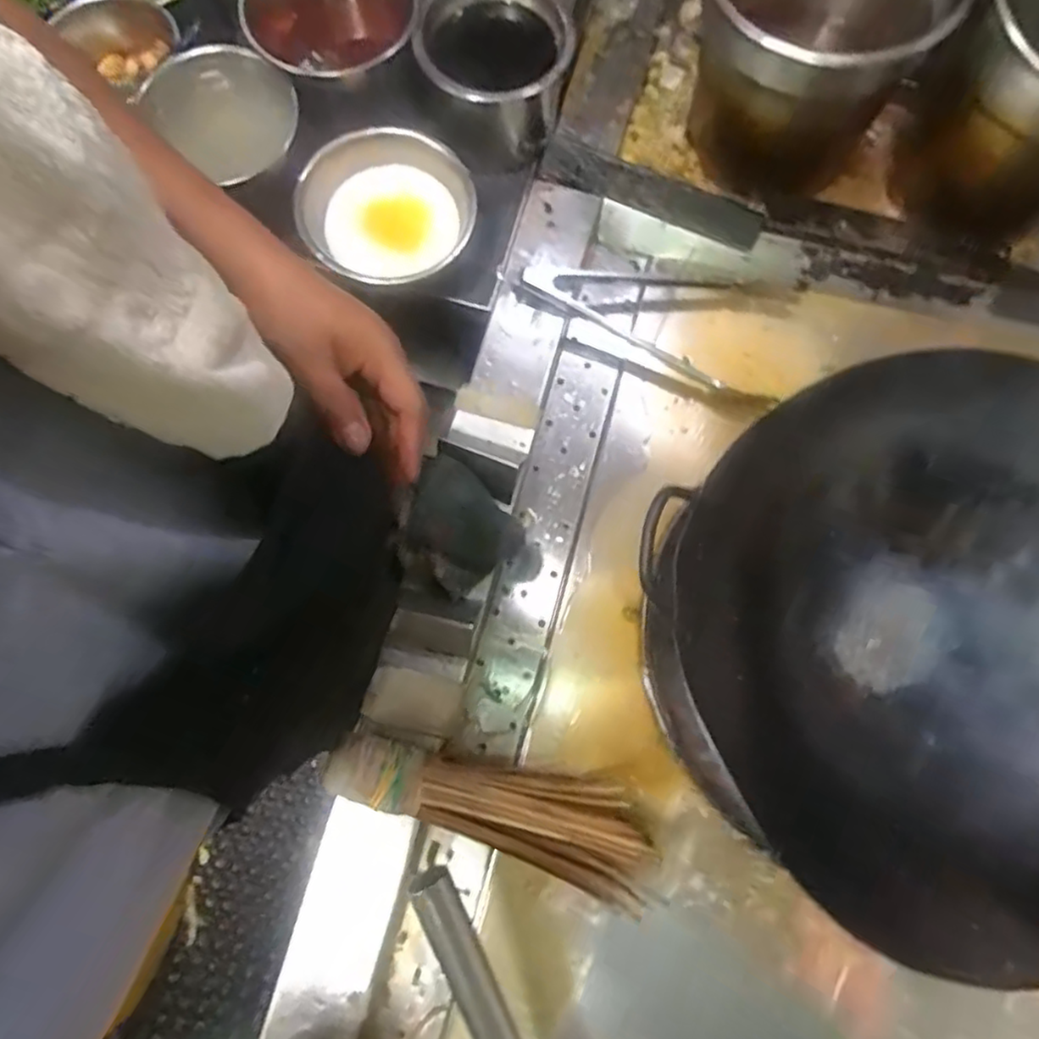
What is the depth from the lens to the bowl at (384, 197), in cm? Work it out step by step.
Edge pixels: (293, 206), (477, 206)
Real size parallel to the image plane ≈ 19.1 cm
Apparent size = 477 − 293 = 184 px
Focal length ≈ 670 px
Depth = focal length × real size ÷ apparent size = 670 × 19.1 ÷ 184 = 69.5 cm
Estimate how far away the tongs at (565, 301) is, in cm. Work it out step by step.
Edge pixels: (528, 266), (778, 402)
Real size parallel to the image plane ≈ 29.9 cm
Apparent size = √((778 − 528)² + (402 − 266)²) = 285 px
Depth = focal length × real size ÷ apparent size = 670 × 29.9 ÷ 285 = 70.3 cm
